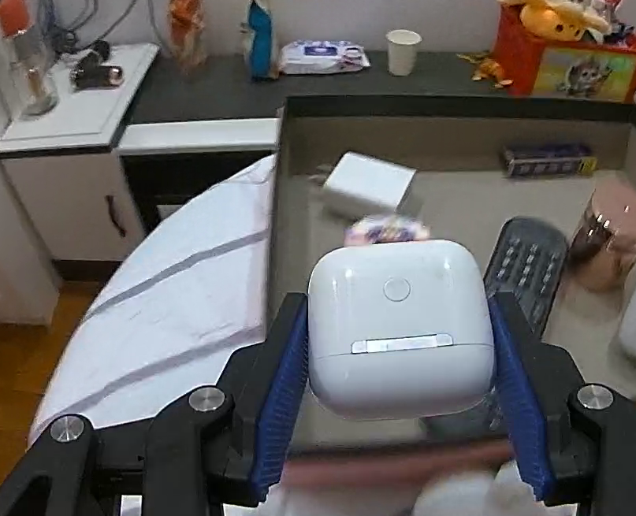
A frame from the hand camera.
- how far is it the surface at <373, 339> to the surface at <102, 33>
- about 123.2 centimetres
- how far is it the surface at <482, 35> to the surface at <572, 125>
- about 89.9 centimetres
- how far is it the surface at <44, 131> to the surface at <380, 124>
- about 82.8 centimetres
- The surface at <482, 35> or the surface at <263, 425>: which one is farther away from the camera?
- the surface at <482, 35>
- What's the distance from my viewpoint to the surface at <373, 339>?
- about 10.3 centimetres
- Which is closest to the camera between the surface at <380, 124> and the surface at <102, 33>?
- the surface at <380, 124>
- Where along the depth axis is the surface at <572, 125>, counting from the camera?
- about 32.8 centimetres
